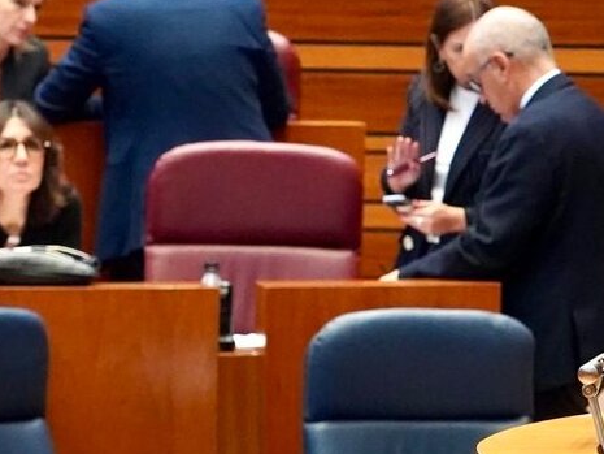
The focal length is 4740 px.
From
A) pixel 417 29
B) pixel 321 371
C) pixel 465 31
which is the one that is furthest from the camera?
pixel 417 29

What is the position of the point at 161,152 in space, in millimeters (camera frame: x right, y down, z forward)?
(-322, -170, 10908)

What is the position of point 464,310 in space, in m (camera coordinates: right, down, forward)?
(0.29, 0.15, 8.56)

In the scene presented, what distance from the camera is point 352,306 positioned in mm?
9008

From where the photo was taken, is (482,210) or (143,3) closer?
(482,210)

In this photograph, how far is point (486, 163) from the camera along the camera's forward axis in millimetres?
9962

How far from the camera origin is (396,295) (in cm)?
901

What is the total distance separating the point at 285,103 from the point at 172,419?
2.42 m

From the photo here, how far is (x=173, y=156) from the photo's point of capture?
1018 cm

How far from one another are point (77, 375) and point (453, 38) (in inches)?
66.6

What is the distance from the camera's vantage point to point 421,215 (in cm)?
947

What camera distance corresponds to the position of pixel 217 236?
1030 centimetres

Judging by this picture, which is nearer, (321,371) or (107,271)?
(321,371)

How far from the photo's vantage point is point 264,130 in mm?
11168

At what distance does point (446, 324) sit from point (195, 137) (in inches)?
101

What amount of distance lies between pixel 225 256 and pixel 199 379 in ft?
3.94

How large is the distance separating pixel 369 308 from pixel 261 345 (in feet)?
1.65

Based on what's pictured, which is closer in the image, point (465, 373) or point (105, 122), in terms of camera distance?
point (465, 373)

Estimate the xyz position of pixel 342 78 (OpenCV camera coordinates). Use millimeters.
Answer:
(120, -440, 14077)

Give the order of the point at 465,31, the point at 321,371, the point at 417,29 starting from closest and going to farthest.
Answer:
the point at 321,371 < the point at 465,31 < the point at 417,29

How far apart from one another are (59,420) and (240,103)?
2222 mm

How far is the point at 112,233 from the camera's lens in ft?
35.9

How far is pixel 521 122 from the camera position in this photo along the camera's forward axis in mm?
8946
